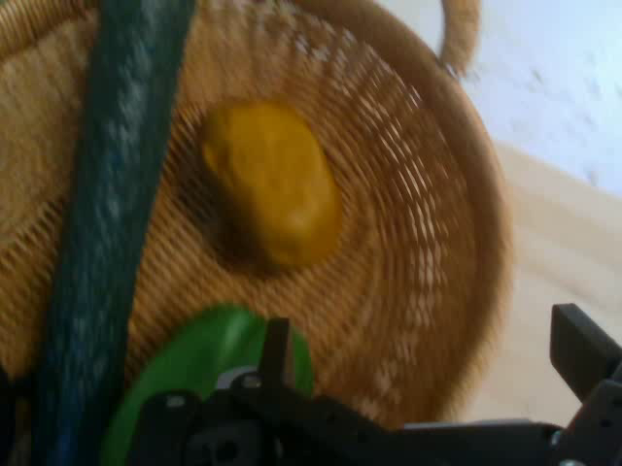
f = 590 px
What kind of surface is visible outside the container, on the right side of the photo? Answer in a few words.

Pale, light-coloured wood

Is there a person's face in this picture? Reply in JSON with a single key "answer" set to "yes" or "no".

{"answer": "no"}

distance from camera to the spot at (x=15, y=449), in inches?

10.3 inches or so.

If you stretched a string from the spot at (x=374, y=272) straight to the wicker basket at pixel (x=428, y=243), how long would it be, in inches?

I get 1.3 inches.

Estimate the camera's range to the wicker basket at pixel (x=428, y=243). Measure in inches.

12.0 inches.

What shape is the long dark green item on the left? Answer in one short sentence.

It is long, narrow and roughly cylindrical.

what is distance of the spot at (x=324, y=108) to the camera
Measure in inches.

That's 13.1 inches.

